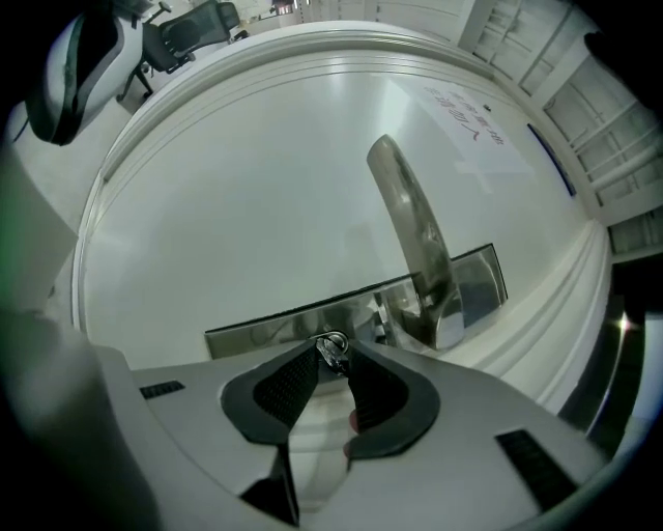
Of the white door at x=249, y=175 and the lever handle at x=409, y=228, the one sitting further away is the white door.
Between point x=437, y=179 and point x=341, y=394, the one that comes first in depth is point x=341, y=394.
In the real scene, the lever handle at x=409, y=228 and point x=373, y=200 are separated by 3.2 inches, point to point.
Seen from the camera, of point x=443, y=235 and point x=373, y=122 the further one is point x=373, y=122.
